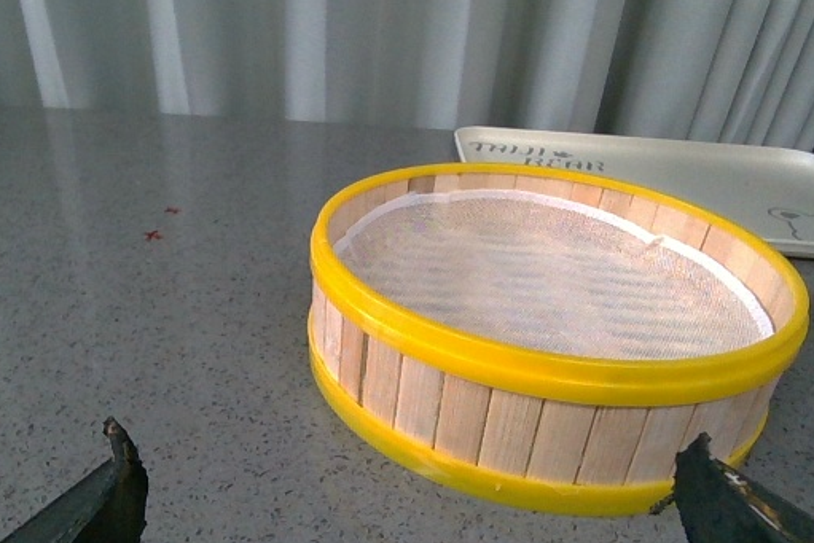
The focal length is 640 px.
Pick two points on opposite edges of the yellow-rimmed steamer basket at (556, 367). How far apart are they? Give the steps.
Actual size: about 18.2 cm
Edges: (312, 283), (772, 393)
Size in the image = sqrt((772 - 312)^2 + (393 - 283)^2) = 473 px
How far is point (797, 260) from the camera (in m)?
0.457
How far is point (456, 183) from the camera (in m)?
0.380
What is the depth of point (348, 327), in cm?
25.0
